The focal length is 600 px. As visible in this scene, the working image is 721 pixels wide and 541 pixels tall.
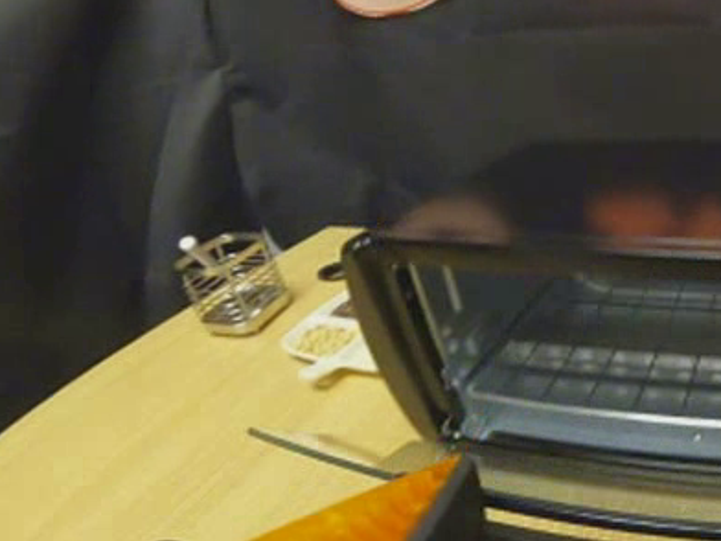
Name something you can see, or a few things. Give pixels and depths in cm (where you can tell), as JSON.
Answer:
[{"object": "bare wire rack", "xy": [705, 365]}, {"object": "small white dish", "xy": [322, 337], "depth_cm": 58.8}, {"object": "wire basket", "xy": [234, 282]}, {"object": "wooden table", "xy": [170, 455], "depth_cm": 47.2}]

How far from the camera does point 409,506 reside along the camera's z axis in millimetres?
126

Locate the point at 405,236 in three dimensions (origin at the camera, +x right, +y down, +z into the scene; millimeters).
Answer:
(22, -19, 292)

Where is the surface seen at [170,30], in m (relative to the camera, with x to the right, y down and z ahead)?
(-0.375, -0.444, 0.939)

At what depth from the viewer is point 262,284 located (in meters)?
0.694

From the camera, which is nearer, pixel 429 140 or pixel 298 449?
pixel 298 449

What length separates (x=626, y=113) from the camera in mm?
619

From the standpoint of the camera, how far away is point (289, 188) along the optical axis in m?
1.056

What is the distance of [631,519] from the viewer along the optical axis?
0.273 meters

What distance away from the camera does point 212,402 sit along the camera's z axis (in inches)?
21.17

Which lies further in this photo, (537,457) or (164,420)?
(164,420)

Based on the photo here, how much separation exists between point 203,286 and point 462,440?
17.08 inches

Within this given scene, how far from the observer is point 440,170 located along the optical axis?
33.21 inches

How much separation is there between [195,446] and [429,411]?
0.238 meters

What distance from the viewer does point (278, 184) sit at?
1069mm

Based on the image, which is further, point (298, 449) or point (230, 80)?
point (230, 80)

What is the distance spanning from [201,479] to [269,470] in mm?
61

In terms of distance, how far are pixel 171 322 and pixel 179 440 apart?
0.886 feet
